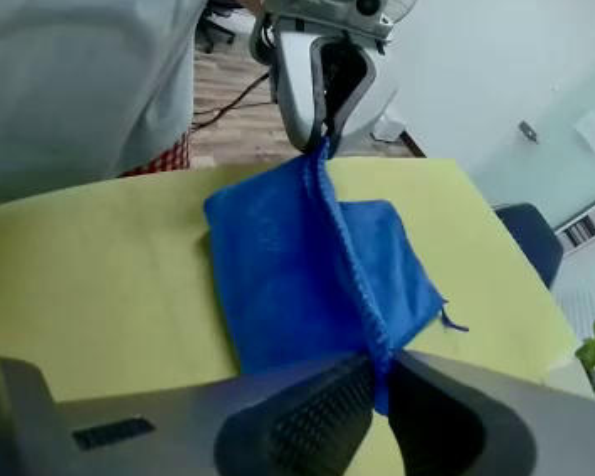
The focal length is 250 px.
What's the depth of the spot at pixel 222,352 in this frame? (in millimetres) 151 mm
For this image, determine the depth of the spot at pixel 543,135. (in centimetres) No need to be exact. 130 cm
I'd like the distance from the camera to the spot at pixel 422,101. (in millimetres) 2159 mm
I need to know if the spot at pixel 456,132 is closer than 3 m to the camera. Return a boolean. True
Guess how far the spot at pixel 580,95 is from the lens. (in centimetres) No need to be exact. 96 cm
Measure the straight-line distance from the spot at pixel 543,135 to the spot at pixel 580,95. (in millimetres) 473 mm
